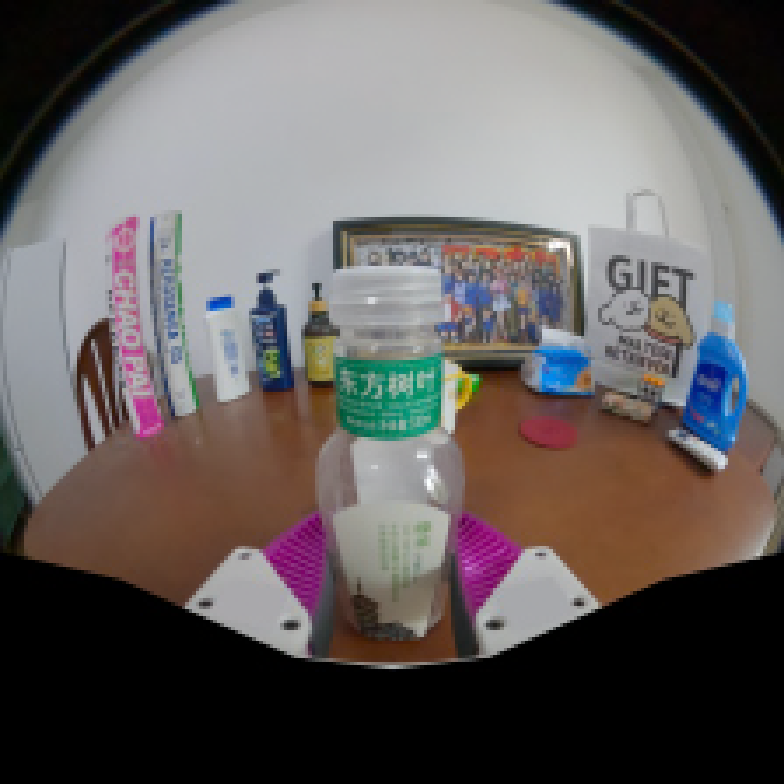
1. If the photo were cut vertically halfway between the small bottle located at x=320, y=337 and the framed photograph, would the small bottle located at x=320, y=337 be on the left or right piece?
Left.
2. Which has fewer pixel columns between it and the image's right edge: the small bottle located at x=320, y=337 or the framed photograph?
The framed photograph.
